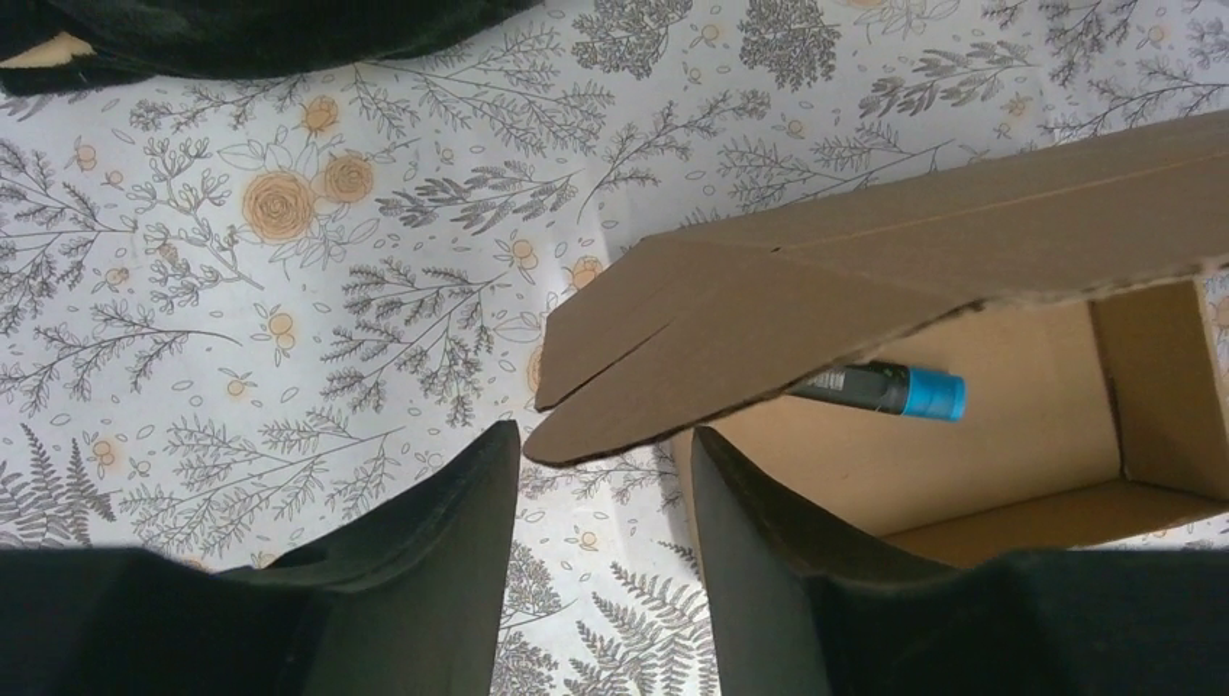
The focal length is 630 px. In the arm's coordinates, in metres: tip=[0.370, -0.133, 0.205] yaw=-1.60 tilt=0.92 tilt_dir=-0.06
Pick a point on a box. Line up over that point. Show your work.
Box: pixel (1103, 406)
Going straight down, the gripper lands at: (594, 406)
Offset right in the image ≈ 0.292 m
Offset up in the image ≈ 0.002 m
Image right, in the arm's axes = (cos(yaw), sin(yaw)) = (cos(-1.60), sin(-1.60)) = (-0.029, -1.000)
Image up, in the arm's axes = (-sin(yaw), cos(yaw)) = (1.000, -0.029)
Move = offset right × image right + offset up × image up = 0.292 × (-0.029, -1.000) + 0.002 × (1.000, -0.029) = (-0.006, -0.292) m
New position = tip + move = (0.370, -0.133) + (-0.006, -0.292) = (0.364, -0.425) m
Length of the move = √((-0.006)² + (-0.292)²) = 0.292 m
Lined up to begin with (within 0.02 m)? 0.292 ≥ 0.02, so no
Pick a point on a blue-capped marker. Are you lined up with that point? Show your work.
Blue-capped marker: pixel (884, 387)
Going straight down, the gripper lands at: (594, 406)
Offset right in the image ≈ 0.156 m
Offset up in the image ≈ 0.012 m
Image right, in the arm's axes = (cos(yaw), sin(yaw)) = (cos(-1.60), sin(-1.60)) = (-0.029, -1.000)
Image up, in the arm's axes = (-sin(yaw), cos(yaw)) = (1.000, -0.029)
Move = offset right × image right + offset up × image up = 0.156 × (-0.029, -1.000) + 0.012 × (1.000, -0.029) = (0.007, -0.156) m
New position = tip + move = (0.370, -0.133) + (0.007, -0.156) = (0.377, -0.289) m
Length of the move = √(0.007² + (-0.156)²) = 0.156 m
Lined up (within 0.02 m)? 0.156 ≥ 0.02, so no
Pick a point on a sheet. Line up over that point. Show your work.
Sheet: pixel (300, 247)
Going straight down, the gripper lands at: (594, 406)
Offset right in the image ≈ -0.163 m
Offset up in the image ≈ 0.086 m
Image right, in the arm's axes = (cos(yaw), sin(yaw)) = (cos(-1.60), sin(-1.60)) = (-0.029, -1.000)
Image up, in the arm's axes = (-sin(yaw), cos(yaw)) = (1.000, -0.029)
Move = offset right × image right + offset up × image up = -0.163 × (-0.029, -1.000) + 0.086 × (1.000, -0.029) = (0.091, 0.161) m
New position = tip + move = (0.370, -0.133) + (0.091, 0.161) = (0.461, 0.028) m
Length of the move = √(0.091² + 0.161²) = 0.185 m
Lined up to begin with (within 0.02 m)? 0.185 ≥ 0.02, so no
